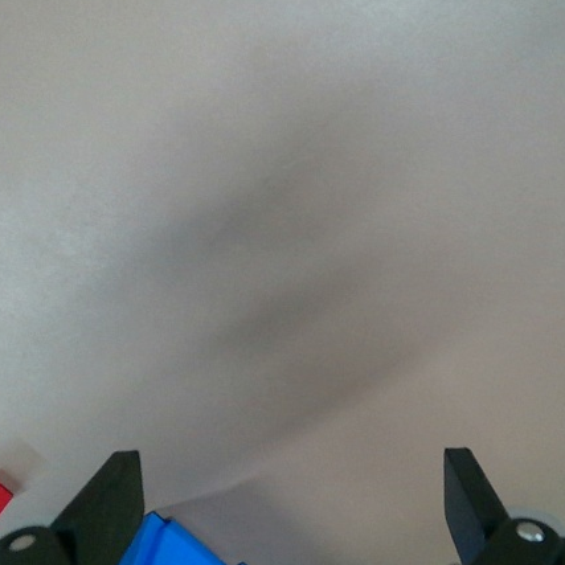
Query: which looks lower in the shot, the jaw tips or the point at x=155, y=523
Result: The point at x=155, y=523
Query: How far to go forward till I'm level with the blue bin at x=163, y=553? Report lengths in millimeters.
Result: Approximately 317 millimeters
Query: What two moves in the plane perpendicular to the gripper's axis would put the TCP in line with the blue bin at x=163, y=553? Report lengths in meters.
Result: 0.150 meters left, then 0.262 meters down
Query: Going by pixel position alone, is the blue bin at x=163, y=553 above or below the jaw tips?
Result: Below
